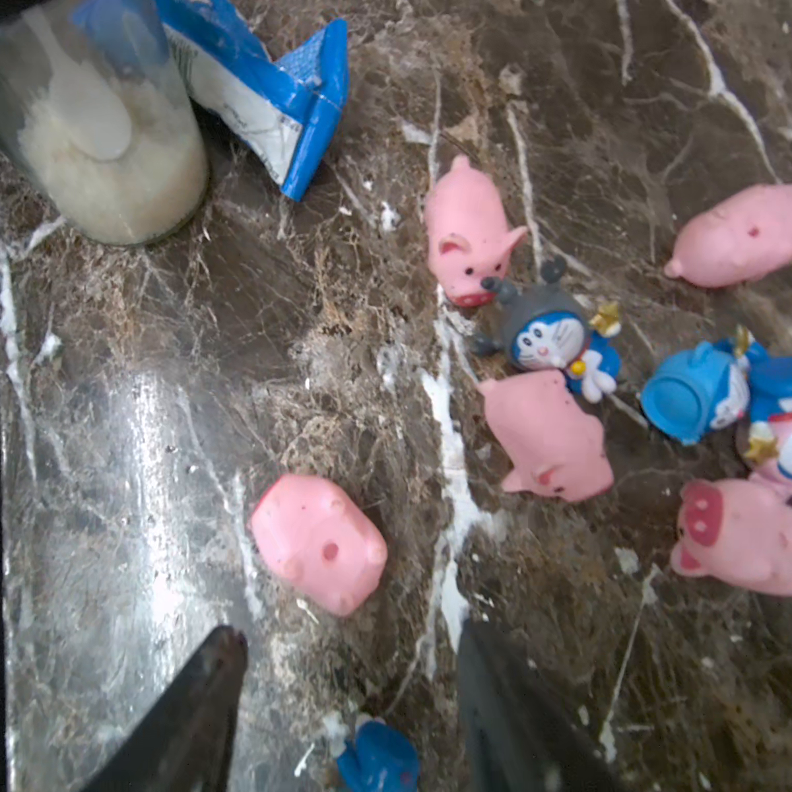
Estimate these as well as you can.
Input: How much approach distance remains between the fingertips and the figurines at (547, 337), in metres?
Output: Looks like 0.082 m.
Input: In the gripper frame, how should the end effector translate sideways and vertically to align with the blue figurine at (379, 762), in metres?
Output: Shift 0.007 m right and 0.058 m down.
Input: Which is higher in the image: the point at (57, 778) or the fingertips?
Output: In the image, the fingertips appear higher than the point at (57, 778).
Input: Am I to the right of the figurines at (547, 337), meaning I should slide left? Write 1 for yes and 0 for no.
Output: 0
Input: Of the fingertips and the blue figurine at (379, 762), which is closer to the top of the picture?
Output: The fingertips are closer to the top edge than the blue figurine at (379, 762).
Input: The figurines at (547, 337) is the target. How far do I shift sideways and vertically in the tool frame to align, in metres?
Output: Go 0.066 m right and 0.036 m up.
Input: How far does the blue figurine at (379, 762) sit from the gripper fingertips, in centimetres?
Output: It measures 5.9 cm.
